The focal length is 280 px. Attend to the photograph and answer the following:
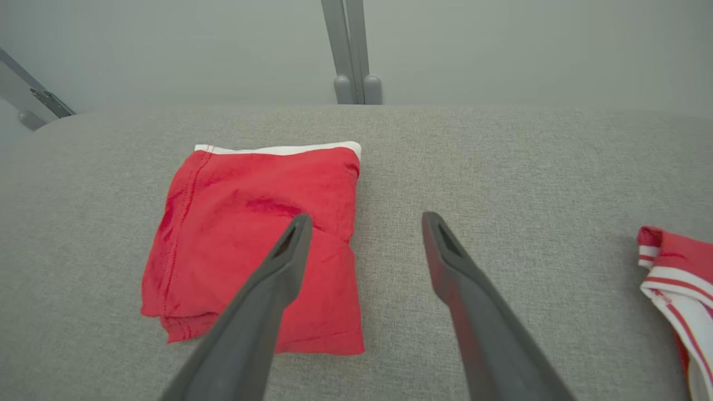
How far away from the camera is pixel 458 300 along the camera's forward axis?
0.244 ft

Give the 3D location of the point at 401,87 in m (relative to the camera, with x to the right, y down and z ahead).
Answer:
(0.100, -0.252, 0.616)

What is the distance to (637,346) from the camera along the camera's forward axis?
17.3cm

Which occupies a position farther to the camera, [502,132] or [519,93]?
[519,93]

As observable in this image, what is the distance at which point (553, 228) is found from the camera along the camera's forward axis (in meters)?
0.225

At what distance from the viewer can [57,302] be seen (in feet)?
0.780

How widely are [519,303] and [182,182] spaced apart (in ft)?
0.925

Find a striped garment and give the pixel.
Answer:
(674, 262)

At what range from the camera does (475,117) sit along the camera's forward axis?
32.4 centimetres

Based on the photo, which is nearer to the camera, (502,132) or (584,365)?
(584,365)

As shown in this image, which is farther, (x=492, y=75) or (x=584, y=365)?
(x=492, y=75)

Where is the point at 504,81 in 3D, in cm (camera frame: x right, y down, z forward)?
(30.0, -24.2, 55.4)

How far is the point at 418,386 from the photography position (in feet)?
0.577

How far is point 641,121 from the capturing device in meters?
0.296

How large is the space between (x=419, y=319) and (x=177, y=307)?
0.167 meters

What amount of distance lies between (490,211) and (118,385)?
1.064ft

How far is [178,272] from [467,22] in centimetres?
56.6

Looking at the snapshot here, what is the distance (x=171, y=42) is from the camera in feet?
2.041
